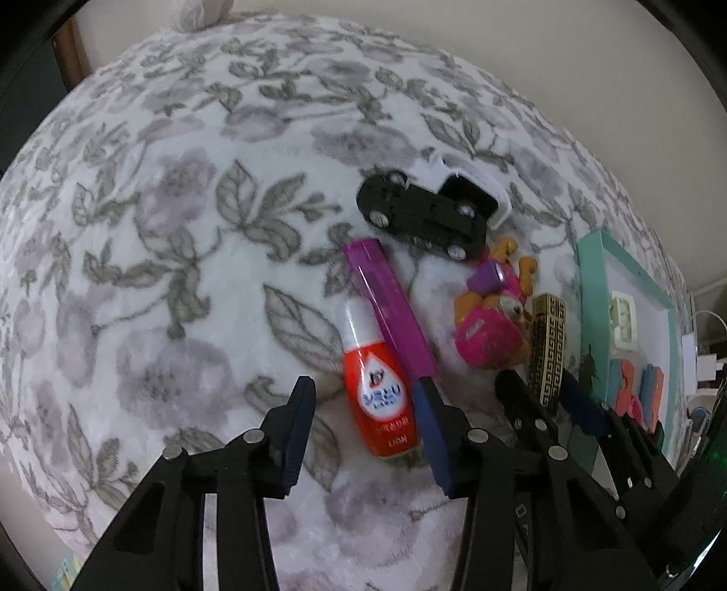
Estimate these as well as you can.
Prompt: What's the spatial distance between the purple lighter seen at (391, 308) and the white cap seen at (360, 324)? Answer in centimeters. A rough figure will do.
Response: 2 centimetres

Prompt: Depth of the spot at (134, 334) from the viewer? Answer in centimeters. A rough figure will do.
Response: 12 centimetres, roughly.

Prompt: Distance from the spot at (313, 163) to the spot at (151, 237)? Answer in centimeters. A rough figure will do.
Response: roughly 11 centimetres

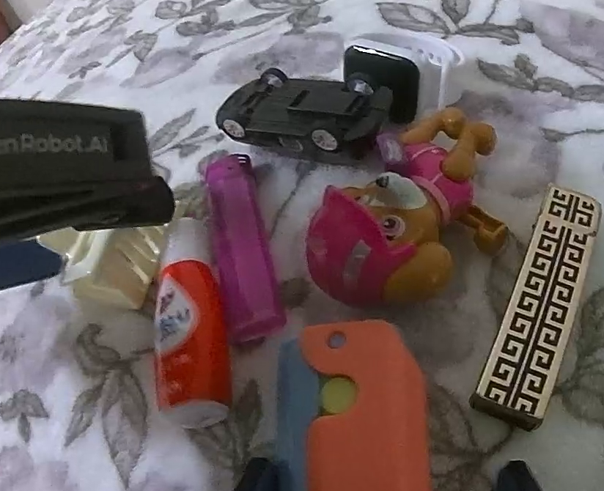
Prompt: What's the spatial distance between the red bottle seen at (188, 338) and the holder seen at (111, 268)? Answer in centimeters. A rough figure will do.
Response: 4 centimetres

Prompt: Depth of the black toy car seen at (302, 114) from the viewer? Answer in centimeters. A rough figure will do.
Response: 17 centimetres, roughly.

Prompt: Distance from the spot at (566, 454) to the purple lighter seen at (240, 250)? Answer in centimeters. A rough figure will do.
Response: roughly 13 centimetres

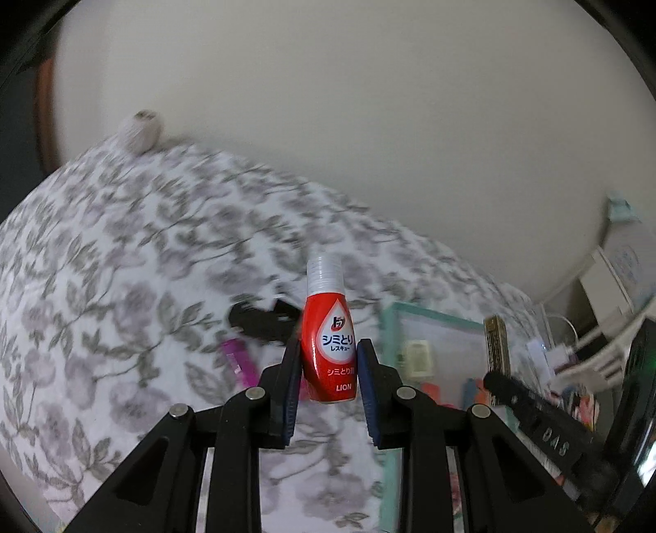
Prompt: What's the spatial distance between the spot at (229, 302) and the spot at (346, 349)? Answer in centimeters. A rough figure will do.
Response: 21 centimetres

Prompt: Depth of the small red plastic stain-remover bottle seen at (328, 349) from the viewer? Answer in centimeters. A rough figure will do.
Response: 11 centimetres, roughly.

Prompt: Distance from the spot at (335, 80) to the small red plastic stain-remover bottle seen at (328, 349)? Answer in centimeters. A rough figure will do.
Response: roughly 48 centimetres

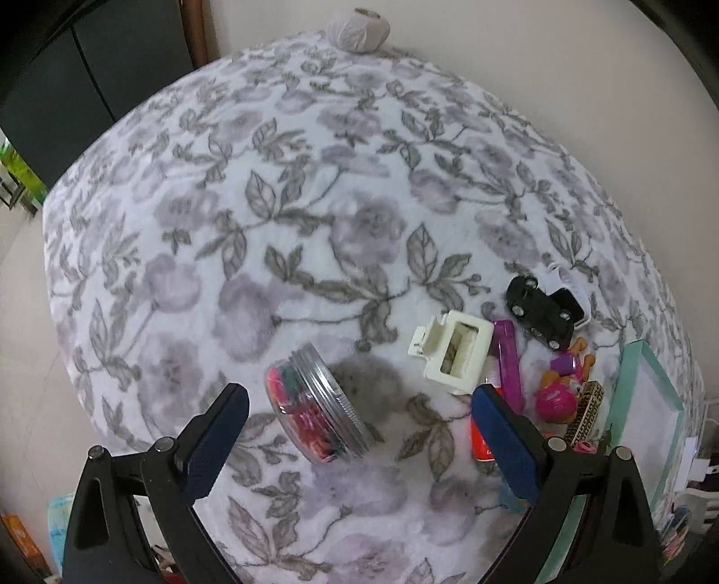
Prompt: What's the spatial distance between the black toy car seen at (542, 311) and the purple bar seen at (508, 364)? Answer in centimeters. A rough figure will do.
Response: 5 centimetres

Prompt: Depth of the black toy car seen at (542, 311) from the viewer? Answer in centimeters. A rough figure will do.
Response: 19 centimetres, roughly.

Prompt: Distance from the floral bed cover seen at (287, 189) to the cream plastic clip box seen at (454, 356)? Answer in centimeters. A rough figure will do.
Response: roughly 19 centimetres

